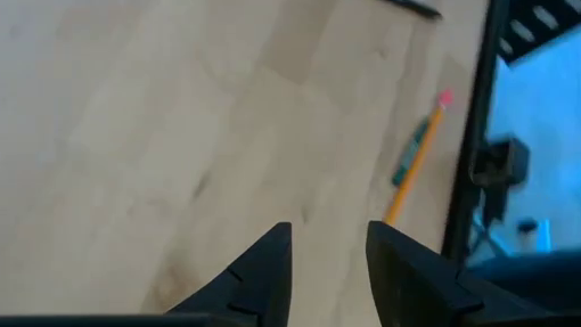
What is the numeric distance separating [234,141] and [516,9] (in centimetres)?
60.5

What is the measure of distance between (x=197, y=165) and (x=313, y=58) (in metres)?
0.156

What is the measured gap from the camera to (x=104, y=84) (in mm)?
276

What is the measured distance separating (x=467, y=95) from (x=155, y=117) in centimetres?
34.4

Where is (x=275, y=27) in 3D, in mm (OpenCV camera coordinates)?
(-14, -126, 349)

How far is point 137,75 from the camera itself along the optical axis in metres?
0.288

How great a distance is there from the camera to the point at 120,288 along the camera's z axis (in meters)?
0.245

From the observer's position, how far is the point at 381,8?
410 mm

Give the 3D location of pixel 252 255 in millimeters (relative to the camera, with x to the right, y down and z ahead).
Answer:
(-8, 20, 80)

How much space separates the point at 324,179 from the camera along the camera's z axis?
0.326 meters

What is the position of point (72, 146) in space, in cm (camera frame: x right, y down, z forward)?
(-15.2, -1.2, 25.7)

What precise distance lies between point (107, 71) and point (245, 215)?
0.496 ft

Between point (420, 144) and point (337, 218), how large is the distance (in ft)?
0.415

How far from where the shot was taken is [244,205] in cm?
29.3

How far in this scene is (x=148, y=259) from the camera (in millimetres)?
256

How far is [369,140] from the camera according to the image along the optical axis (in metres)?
0.357

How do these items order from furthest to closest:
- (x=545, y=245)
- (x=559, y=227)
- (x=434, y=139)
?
(x=559, y=227), (x=545, y=245), (x=434, y=139)

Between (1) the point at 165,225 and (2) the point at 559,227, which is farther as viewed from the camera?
(2) the point at 559,227

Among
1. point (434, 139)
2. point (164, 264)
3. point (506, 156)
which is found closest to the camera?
point (164, 264)

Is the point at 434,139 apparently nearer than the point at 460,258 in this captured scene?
No

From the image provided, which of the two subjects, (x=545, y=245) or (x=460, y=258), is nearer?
(x=460, y=258)

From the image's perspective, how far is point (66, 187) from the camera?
0.818 feet

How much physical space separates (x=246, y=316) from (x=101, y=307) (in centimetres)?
22.7
